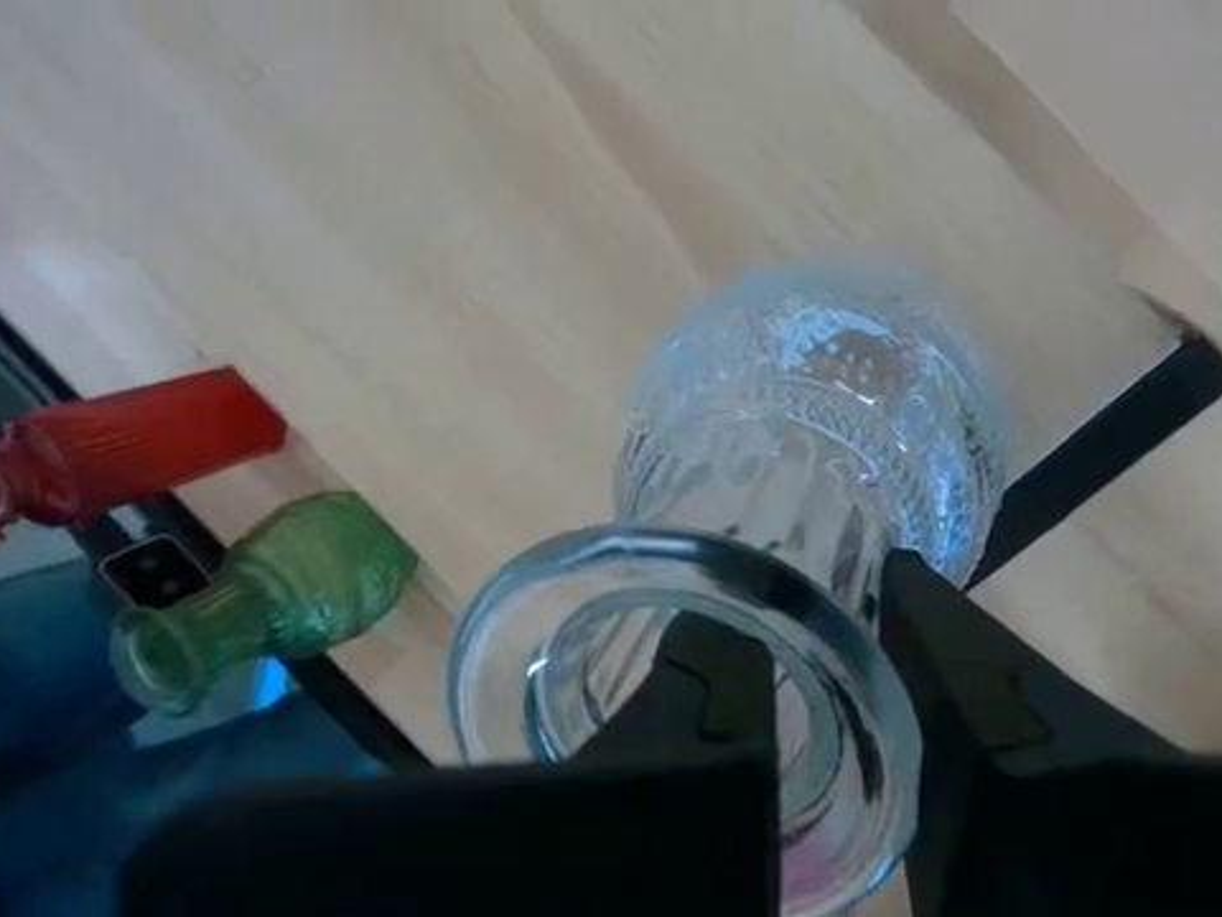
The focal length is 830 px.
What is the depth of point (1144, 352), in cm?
31.8
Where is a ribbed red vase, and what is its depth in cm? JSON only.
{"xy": [85, 457], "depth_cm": 35.4}
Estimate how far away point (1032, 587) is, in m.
0.359
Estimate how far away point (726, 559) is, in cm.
7.9
